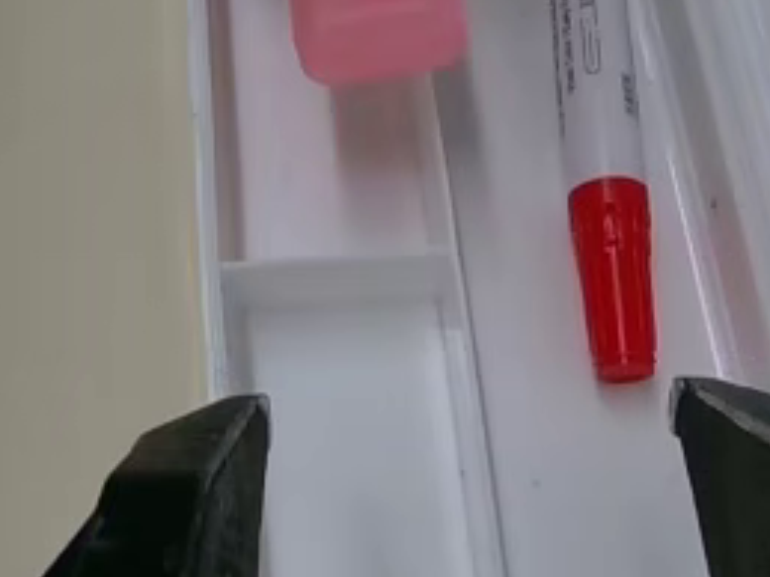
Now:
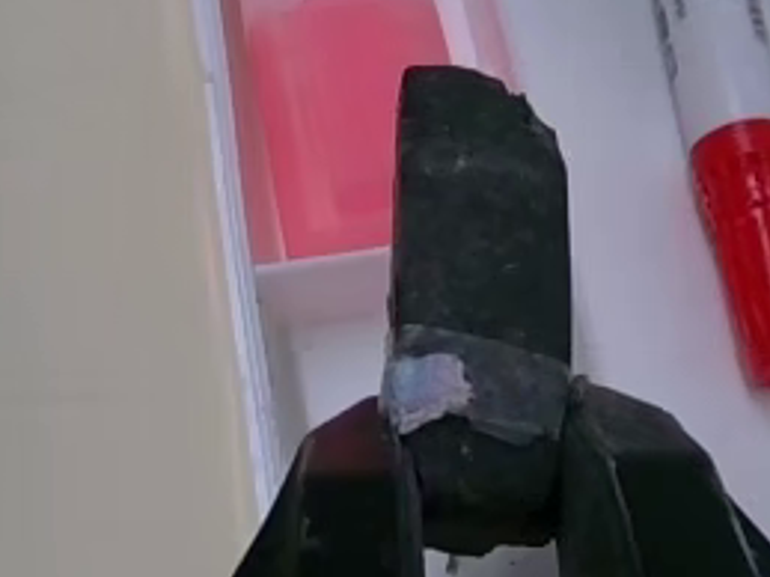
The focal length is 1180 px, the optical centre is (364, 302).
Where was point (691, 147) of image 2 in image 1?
[569, 192]
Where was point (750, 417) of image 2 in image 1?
[597, 404]
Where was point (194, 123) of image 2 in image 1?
[186, 146]
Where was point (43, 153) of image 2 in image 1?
[66, 161]
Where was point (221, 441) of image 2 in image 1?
[190, 394]
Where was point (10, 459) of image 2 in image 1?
[28, 397]
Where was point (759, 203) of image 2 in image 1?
[613, 242]
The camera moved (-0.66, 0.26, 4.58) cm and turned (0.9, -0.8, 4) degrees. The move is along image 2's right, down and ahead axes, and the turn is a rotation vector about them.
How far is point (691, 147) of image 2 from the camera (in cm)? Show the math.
Same point in image 1: (569, 192)
Lens distortion: small
Corrected for the turn = (569, 192) rotated by (-0.9, 0.8, -4) degrees = (578, 196)
Disparity in x = 578 - 691 = -113 px
Pixels from centre = 578 - 364 = 214 px
Depth = (focal length * move right - pixels from centre * move ahead) / disparity = (1180 * (-0.66) - 214 * 4.58) / (-113) = (-778.8 - 980.12) / (-113) = -1758.92 / (-113) = 15.6 cm
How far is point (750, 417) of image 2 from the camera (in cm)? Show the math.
Same point in image 1: (597, 404)
Lens distortion: small
Corrected for the turn = (597, 404) rotated by (-0.9, 0.8, -4) degrees = (622, 406)
Disparity in x = 622 - 750 = -128 px
Pixels from centre = 622 - 364 = 258 px
Depth = (focal length * move right - pixels from centre * move ahead) / disparity = (1180 * (-0.66) - 258 * 4.58) / (-128) = (-778.8 - 1181.64) / (-128) = -1960.44 / (-128) = 15.3 cm
